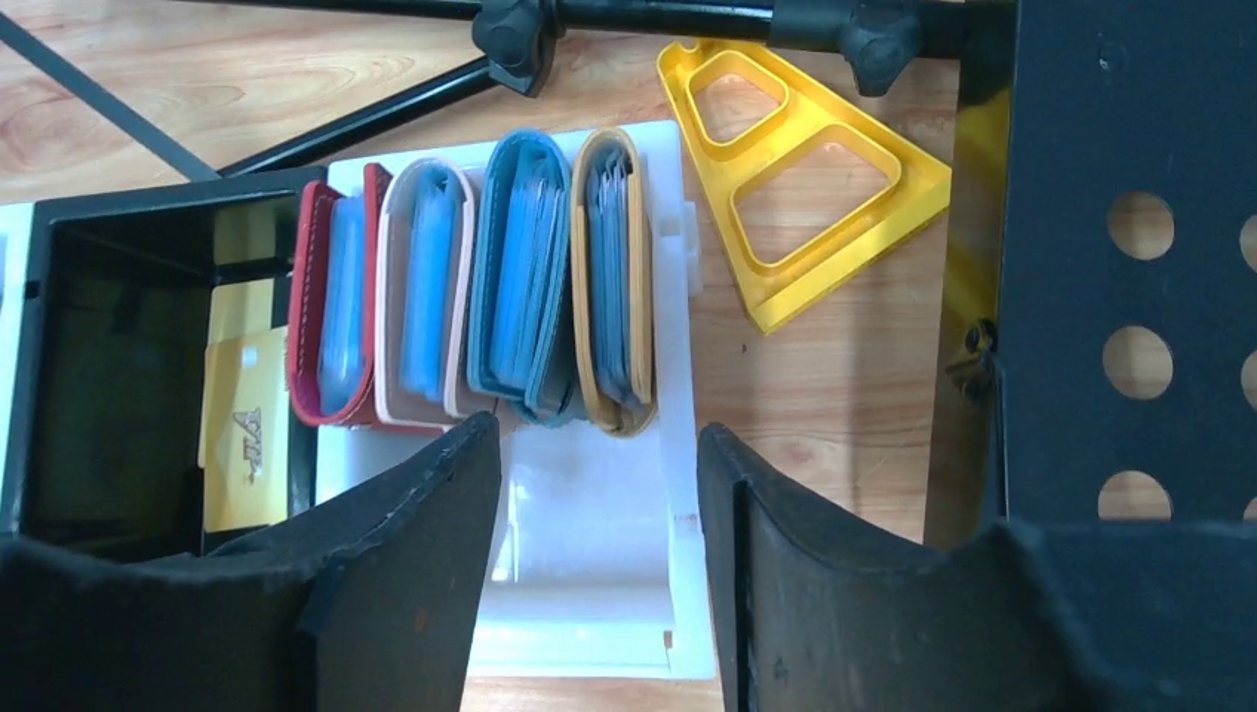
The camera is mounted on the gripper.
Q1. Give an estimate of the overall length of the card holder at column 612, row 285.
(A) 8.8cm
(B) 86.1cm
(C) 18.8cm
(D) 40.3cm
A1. (A) 8.8cm

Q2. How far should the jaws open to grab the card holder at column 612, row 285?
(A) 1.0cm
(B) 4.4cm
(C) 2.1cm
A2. (C) 2.1cm

